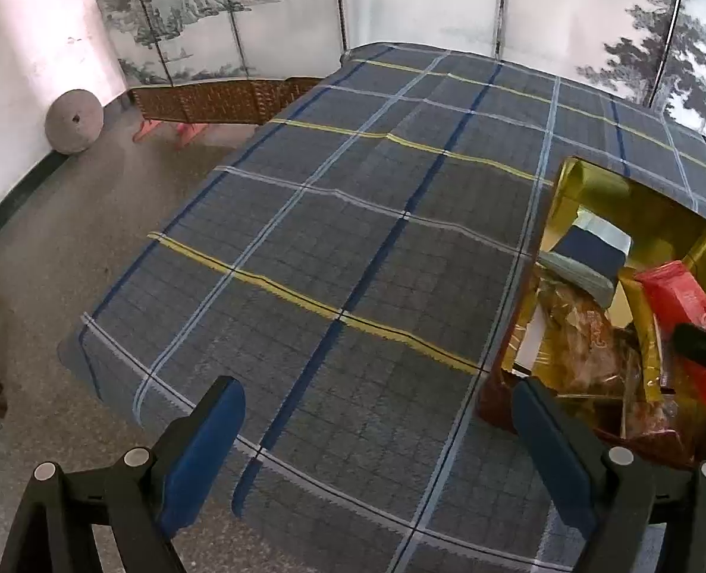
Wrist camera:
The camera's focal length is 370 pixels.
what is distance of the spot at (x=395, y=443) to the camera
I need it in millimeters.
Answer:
Looks like 199 mm.
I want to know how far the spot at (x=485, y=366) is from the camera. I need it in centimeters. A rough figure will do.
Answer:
I'd estimate 22 cm.
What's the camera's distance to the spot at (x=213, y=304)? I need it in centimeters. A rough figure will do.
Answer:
Around 27 cm.
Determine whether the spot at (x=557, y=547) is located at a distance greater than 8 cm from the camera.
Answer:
Yes
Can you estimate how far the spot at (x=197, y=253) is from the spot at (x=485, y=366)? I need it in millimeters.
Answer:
I'd say 254 mm.
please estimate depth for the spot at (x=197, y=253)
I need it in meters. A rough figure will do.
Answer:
That's 0.31 m.
